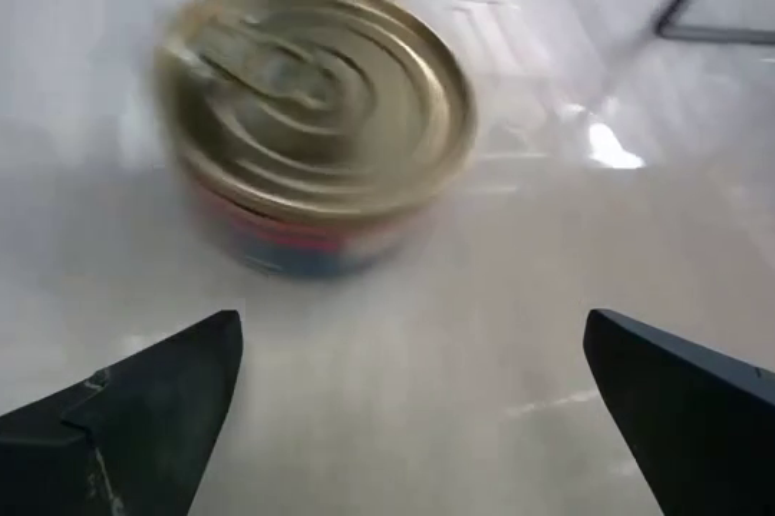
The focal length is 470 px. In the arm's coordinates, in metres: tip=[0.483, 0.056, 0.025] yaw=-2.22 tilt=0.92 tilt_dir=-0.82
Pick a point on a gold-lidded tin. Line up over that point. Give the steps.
Gold-lidded tin: at (317, 92)
Where the gripper would land: (397, 377)
Gap right in the picture ≈ -0.032 m
Gap up in the picture ≈ 0.059 m
Picture right, in the arm's axes = (cos(yaw), sin(yaw)) = (cos(-2.22), sin(-2.22)) = (-0.605, -0.797)
Picture up, in the arm's axes = (-sin(yaw), cos(yaw)) = (0.797, -0.605)
Move = gap right × picture right + gap up × picture up = -0.032 × (-0.605, -0.797) + 0.059 × (0.797, -0.605) = (0.066, -0.010) m
Target = tip + move = (0.483, 0.056) + (0.066, -0.010) = (0.549, 0.046) m
Distance to move = √(0.066² + (-0.010)²) = 0.067 m
Lined up to begin with (within 0.02 m)? 0.067 ≥ 0.02, so no
